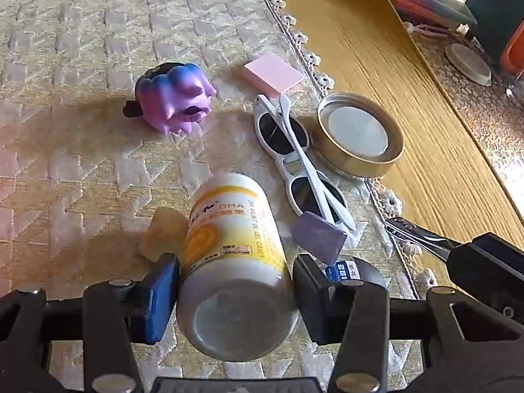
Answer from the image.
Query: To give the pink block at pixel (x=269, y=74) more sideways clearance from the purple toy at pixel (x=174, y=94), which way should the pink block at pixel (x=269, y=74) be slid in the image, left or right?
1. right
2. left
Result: 1
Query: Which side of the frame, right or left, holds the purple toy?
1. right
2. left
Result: 2
